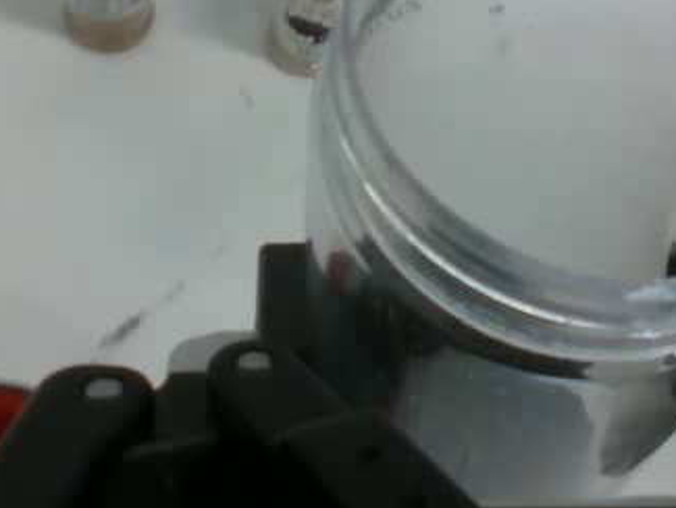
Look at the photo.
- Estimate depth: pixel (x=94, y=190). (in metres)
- 0.495 m
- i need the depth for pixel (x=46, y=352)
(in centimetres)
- 46.4 cm
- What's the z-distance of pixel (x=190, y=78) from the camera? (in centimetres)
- 52.3 cm
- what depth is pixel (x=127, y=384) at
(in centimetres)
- 14.2 cm
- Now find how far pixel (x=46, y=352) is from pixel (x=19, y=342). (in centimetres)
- 1.1 cm
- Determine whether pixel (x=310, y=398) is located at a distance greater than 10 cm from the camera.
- yes
